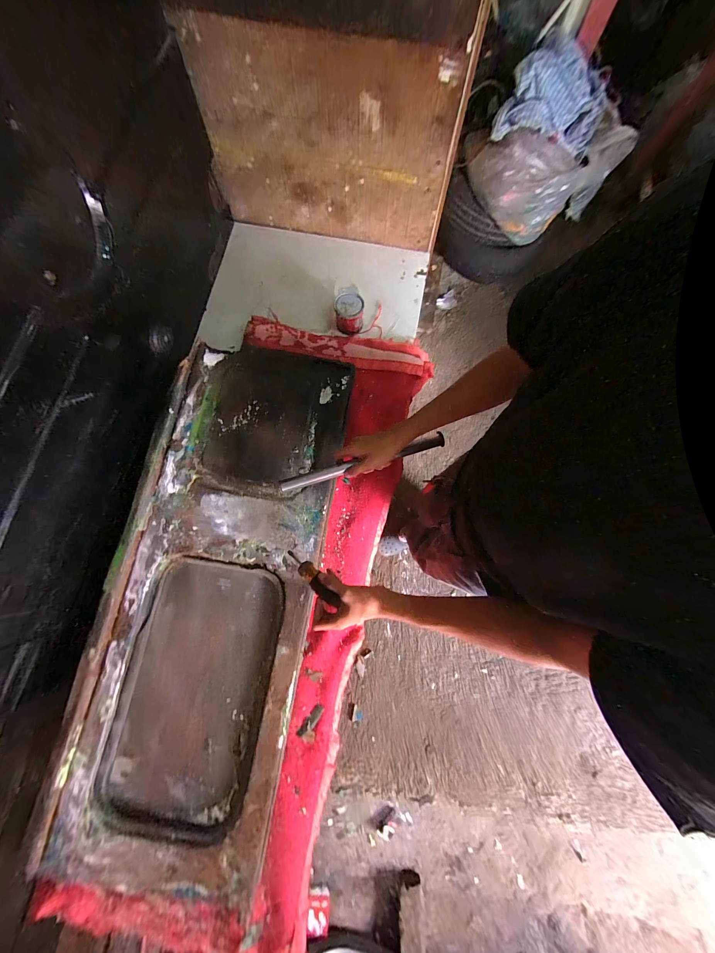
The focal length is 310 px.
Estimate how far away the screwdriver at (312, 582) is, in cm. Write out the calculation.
Opposite edges: (289, 550), (337, 610)
Real size parallel to the image plane ~ 13.9 cm
Size in pixels = sqrt((337 - 289)**2 + (610 - 550)**2) = 77 px
Depth = focal length * real size / size in pixels = 310 * 13.9 / 77 = 56.0 cm
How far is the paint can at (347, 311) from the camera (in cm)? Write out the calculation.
Opposite edges: (349, 287), (349, 335)
Real size parallel to the image plane ~ 12.2 cm
Size in pixels = 335 - 287 = 48 px
Depth = focal length * real size / size in pixels = 310 * 12.2 / 48 = 78.8 cm
